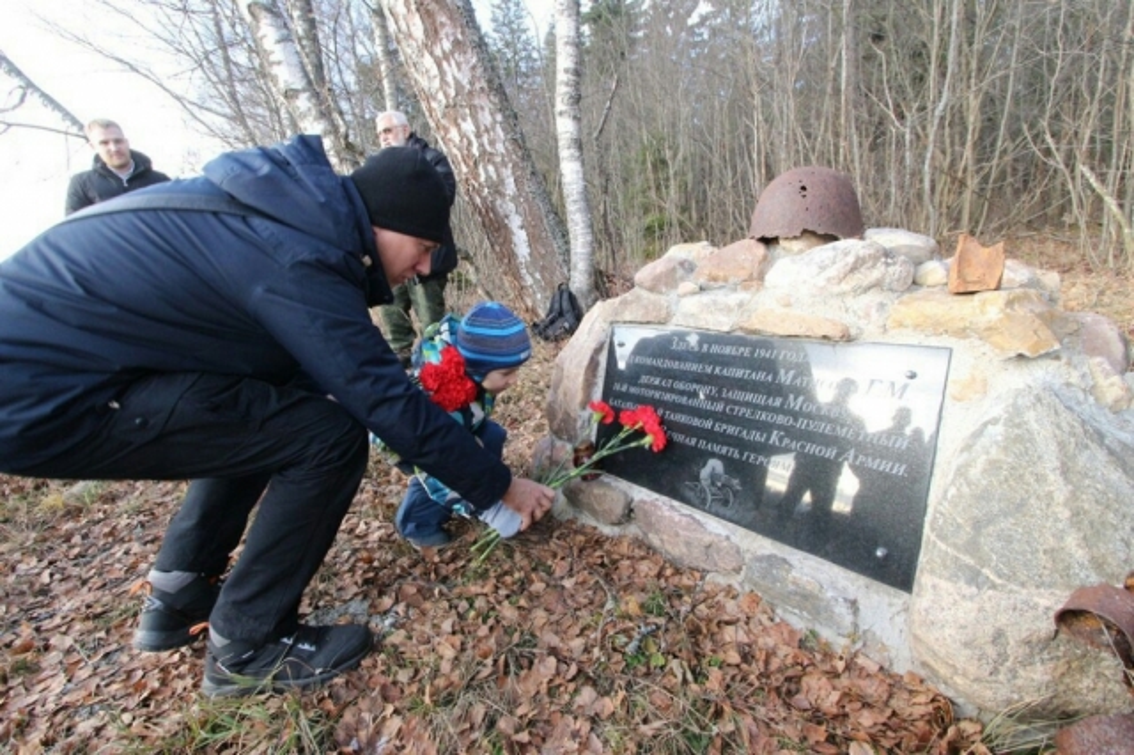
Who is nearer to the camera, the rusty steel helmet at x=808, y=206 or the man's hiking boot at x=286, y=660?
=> That's the man's hiking boot.
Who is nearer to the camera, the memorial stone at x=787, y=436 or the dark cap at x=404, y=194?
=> That's the dark cap.
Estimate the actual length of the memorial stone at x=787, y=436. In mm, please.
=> around 702 mm
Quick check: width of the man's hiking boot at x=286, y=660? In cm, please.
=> Just about 9.5 cm.
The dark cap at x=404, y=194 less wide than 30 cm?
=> Yes
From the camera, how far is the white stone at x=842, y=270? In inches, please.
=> Close to 53.6 in.
